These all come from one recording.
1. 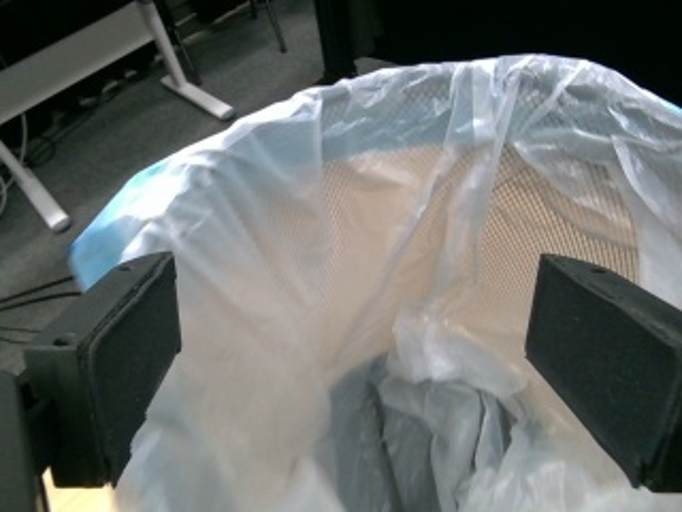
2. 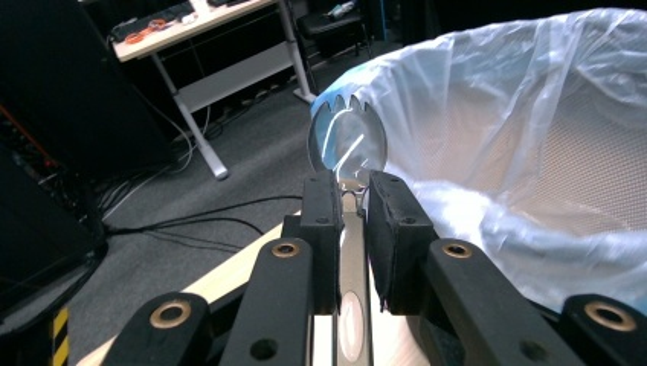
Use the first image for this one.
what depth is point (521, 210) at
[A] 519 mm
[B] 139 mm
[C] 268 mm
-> C
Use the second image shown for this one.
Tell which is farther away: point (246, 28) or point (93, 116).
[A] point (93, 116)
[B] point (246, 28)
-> B
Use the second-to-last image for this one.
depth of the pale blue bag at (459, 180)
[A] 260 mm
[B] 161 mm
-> A
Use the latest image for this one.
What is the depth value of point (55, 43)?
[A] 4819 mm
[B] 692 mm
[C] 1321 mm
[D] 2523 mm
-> C
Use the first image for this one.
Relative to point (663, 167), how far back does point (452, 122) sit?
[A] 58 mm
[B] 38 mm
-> B
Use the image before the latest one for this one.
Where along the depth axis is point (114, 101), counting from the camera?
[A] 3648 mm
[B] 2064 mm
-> B
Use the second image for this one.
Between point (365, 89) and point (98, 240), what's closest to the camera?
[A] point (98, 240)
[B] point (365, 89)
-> B
